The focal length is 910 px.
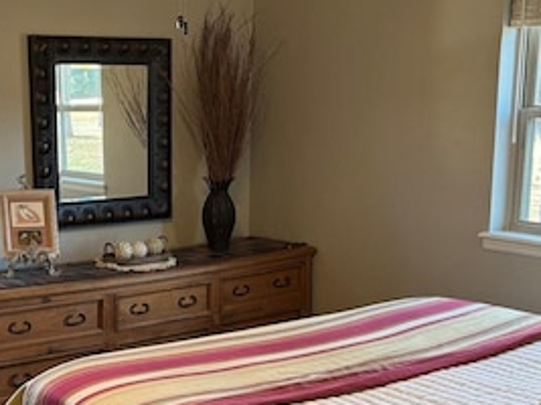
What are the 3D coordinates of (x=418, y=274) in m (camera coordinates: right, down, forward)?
(0.67, 0.34, 4.29)

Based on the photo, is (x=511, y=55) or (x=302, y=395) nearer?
(x=302, y=395)

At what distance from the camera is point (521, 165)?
3961 millimetres

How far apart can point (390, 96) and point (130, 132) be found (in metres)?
1.23

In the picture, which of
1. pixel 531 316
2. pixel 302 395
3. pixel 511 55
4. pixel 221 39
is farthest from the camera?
pixel 221 39

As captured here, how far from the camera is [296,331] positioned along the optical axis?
295 centimetres

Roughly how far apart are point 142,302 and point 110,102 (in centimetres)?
101

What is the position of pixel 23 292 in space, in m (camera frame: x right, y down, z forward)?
(-1.00, 0.36, 3.57)

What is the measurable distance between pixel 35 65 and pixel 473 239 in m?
2.07

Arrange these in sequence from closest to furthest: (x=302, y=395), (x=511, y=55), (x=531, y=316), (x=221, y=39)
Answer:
(x=302, y=395) → (x=531, y=316) → (x=511, y=55) → (x=221, y=39)

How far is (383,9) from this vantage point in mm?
4276

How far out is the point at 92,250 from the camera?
4.33m

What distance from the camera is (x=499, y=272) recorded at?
13.1 feet

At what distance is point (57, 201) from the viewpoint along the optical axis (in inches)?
164

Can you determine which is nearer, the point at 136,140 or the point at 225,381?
the point at 225,381

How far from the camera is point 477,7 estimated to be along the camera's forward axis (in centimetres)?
395

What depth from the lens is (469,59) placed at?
3.99 m

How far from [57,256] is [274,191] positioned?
129 centimetres

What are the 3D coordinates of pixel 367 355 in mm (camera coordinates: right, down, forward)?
(282, 452, 2711)

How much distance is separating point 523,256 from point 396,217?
0.64 m

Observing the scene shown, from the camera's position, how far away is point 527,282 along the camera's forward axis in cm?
391

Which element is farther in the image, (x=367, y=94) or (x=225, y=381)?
(x=367, y=94)

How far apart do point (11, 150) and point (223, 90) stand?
113 cm
